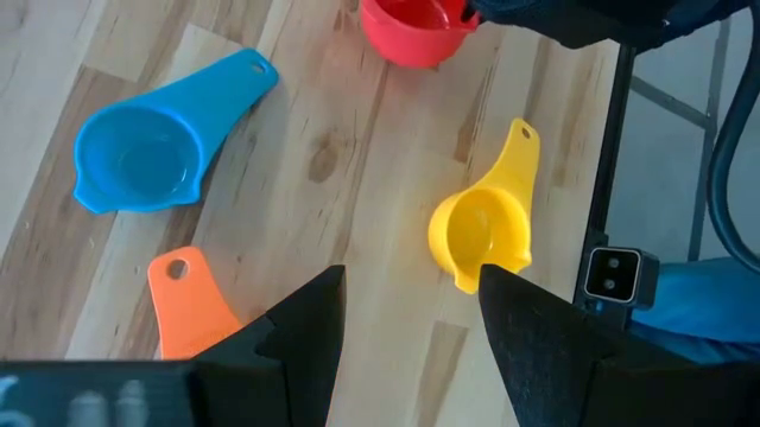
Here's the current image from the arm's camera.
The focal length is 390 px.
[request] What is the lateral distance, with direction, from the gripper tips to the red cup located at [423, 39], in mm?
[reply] 14 mm to the right
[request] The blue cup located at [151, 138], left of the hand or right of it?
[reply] left
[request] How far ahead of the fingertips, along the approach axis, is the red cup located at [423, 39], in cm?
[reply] 16.5 cm
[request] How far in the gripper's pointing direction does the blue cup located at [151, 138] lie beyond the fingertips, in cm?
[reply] 12.8 cm
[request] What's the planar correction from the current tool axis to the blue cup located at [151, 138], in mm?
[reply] 145 mm to the left and 23 mm up
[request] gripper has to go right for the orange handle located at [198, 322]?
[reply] no
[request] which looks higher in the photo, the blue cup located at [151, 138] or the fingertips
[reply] the blue cup located at [151, 138]
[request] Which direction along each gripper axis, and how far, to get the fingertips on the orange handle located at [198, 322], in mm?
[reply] 104 mm to the left, 62 mm down and 69 mm forward
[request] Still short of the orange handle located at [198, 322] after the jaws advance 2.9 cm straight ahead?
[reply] yes
